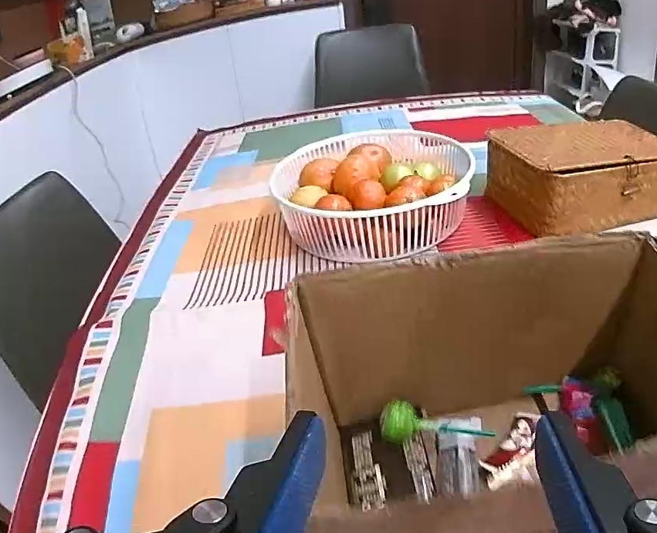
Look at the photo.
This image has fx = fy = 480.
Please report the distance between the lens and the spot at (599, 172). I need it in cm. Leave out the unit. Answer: 47.3
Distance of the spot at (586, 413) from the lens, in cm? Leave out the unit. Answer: 27.8
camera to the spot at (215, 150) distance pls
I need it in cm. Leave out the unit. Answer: 98.6
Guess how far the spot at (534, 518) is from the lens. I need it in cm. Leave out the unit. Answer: 16.3
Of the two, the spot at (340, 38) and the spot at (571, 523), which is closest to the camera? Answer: spot at (571, 523)
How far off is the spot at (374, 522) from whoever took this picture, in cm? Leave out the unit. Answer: 15.1
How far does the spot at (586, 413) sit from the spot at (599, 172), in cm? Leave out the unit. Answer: 31.8
